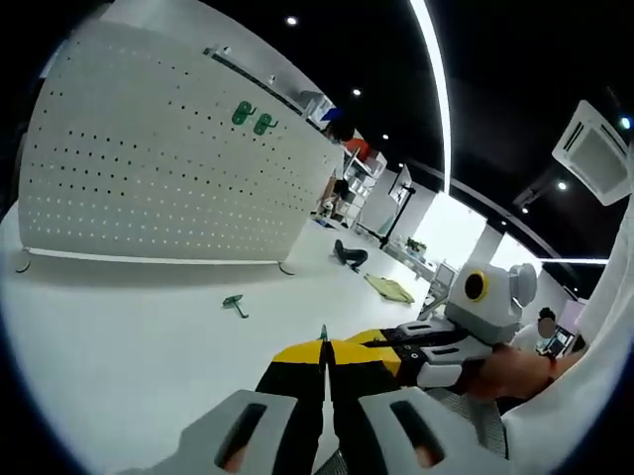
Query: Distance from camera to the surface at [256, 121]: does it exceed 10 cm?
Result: yes
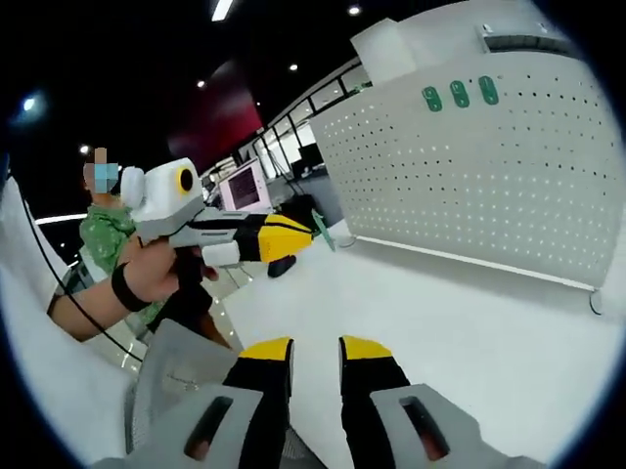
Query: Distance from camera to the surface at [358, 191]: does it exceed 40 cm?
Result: yes
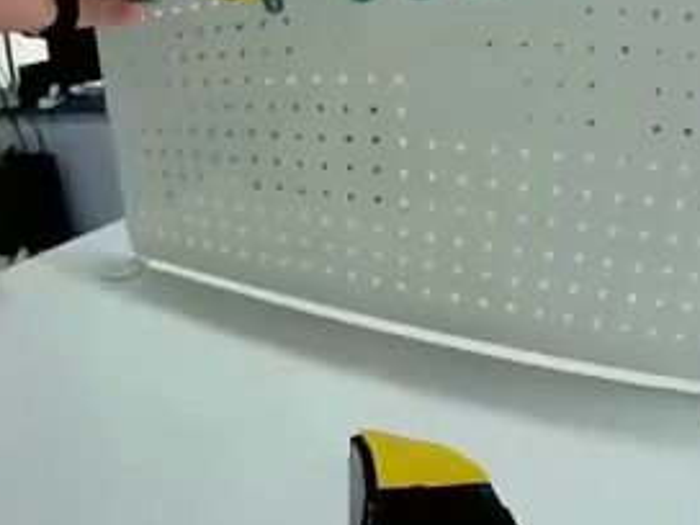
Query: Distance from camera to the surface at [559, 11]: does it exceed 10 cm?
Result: yes
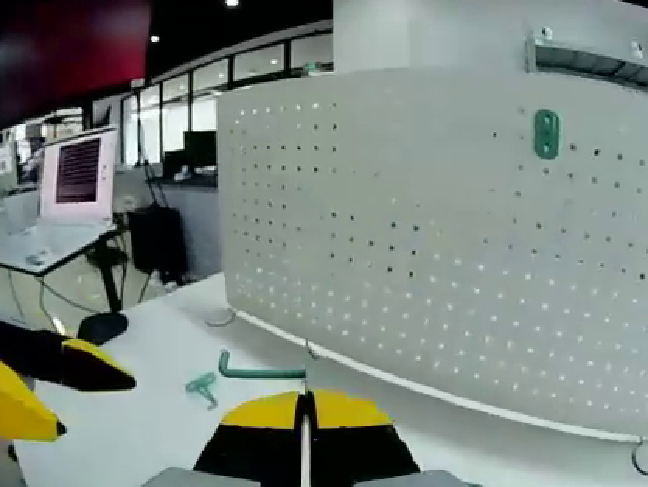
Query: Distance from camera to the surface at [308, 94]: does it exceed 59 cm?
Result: no
